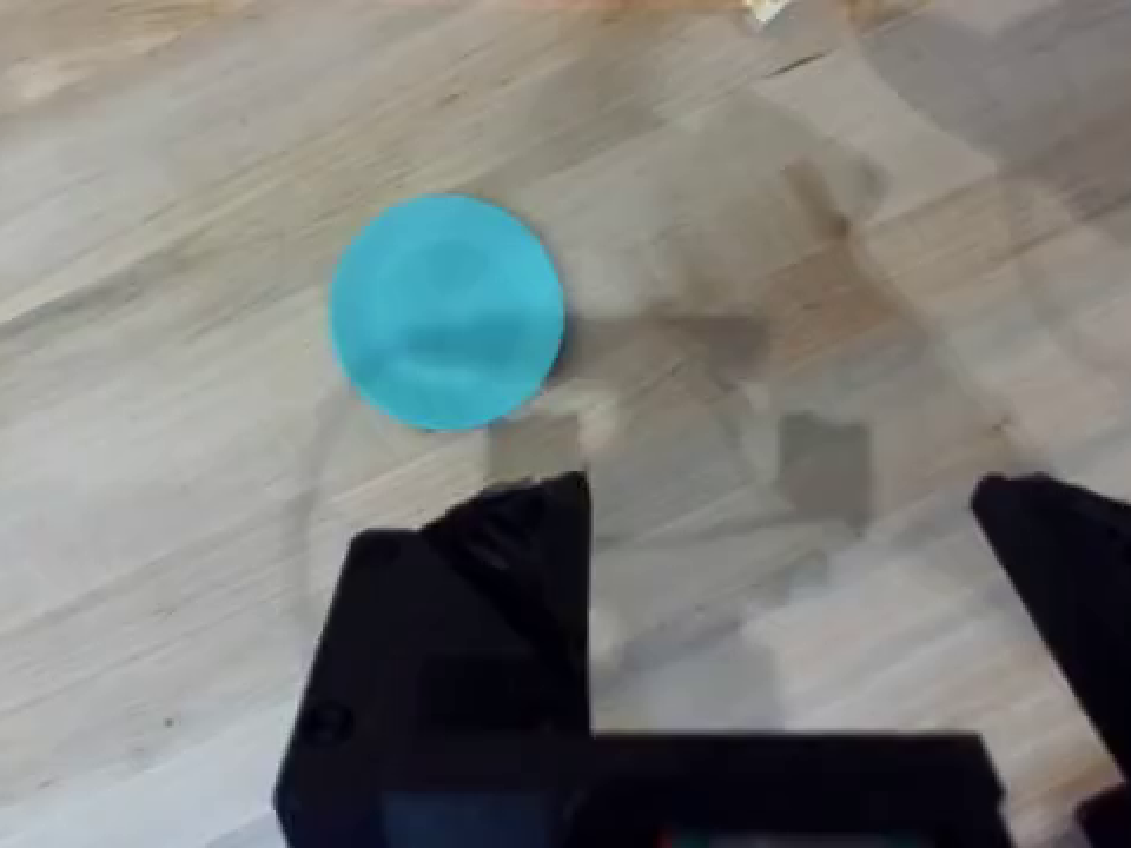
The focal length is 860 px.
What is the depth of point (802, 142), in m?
0.43
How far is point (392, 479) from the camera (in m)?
0.43
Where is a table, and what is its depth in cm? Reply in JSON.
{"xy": [126, 189], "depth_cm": 42.1}
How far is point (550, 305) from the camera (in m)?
0.42
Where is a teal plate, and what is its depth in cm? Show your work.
Location: (446, 309)
Edge pixels: (328, 312), (564, 312)
Size in the image = 564 - 328 = 236 px
Actual size ~ 11.5 cm
Depth = focal length * actual size / size in the image = 860 * 11.5 / 236 = 41.9 cm
